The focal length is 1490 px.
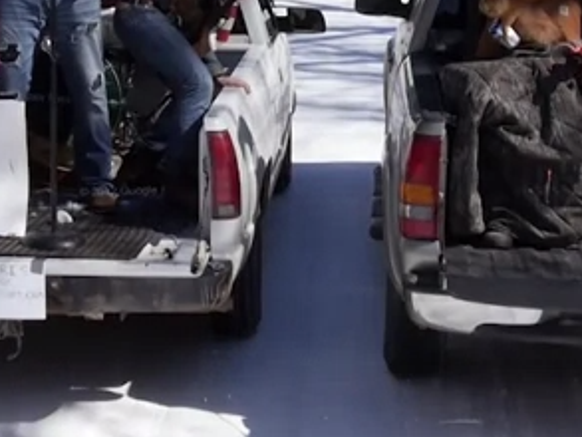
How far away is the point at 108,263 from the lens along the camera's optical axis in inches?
195

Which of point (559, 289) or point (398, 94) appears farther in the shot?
point (398, 94)

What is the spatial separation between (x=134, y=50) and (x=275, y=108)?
97cm

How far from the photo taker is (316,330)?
5997mm

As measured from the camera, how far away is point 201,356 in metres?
5.75

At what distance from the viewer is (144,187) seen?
6.33 metres

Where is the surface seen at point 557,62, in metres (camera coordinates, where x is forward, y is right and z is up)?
(5.26, 0.95, 0.55)

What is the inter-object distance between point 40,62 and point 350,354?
1.96 m

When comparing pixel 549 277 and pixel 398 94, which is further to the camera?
pixel 398 94

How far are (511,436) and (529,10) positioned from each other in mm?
1710

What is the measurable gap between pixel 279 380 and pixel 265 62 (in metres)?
1.77

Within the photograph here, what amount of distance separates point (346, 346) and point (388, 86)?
1.74 meters

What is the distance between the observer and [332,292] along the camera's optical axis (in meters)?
6.47

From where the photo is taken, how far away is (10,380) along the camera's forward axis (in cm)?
554

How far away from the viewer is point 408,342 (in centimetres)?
534

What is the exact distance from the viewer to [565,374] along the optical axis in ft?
18.4

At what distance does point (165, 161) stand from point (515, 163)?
57.8 inches

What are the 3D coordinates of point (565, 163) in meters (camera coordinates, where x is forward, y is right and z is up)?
(5.05, 0.94, 0.19)

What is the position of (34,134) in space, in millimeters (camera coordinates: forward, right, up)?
(6457, -1109, 366)

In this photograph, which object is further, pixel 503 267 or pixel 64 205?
pixel 64 205

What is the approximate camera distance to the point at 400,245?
4916 mm
